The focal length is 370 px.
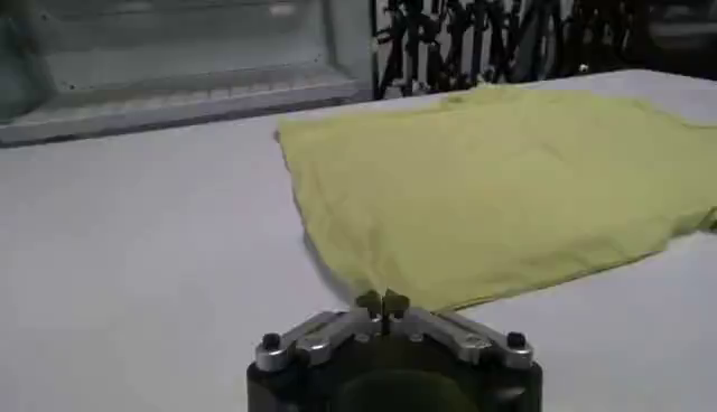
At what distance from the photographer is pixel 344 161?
16.57 inches

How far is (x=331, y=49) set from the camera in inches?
52.76

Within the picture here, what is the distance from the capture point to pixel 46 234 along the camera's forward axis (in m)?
0.33

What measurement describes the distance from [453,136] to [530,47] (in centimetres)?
124.6

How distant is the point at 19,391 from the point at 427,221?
272 mm

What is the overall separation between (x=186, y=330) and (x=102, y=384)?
0.05 m

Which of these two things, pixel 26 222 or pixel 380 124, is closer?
pixel 26 222

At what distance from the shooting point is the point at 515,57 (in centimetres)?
149.6

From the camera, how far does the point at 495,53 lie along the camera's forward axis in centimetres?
143.9

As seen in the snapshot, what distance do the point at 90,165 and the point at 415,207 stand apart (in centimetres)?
41.8

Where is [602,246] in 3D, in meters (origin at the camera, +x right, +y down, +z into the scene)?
(0.174, 0.026, 0.263)

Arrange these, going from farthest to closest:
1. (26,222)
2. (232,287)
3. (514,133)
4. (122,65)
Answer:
(122,65), (514,133), (26,222), (232,287)

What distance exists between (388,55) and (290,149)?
3.324 feet

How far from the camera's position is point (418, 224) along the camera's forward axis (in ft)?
1.00

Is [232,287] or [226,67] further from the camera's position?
[226,67]

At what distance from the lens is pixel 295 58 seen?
1.34 meters

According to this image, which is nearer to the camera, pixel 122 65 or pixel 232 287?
pixel 232 287

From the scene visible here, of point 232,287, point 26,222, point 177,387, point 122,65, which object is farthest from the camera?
point 122,65

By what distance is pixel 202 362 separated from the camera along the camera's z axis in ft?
0.65

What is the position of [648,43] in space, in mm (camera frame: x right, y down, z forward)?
(864, -502, 1098)

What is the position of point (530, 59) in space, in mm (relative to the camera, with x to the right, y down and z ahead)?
(671, -592, 1443)

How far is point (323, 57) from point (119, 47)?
26.11 inches

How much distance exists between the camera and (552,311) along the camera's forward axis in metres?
0.22
